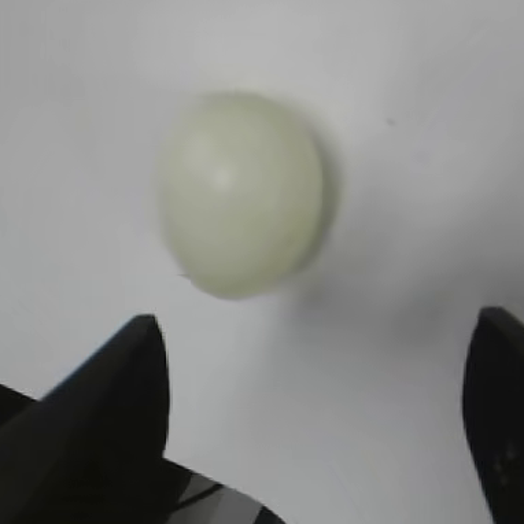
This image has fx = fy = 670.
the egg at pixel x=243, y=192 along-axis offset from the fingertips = 2 inches
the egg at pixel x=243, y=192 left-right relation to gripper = Left
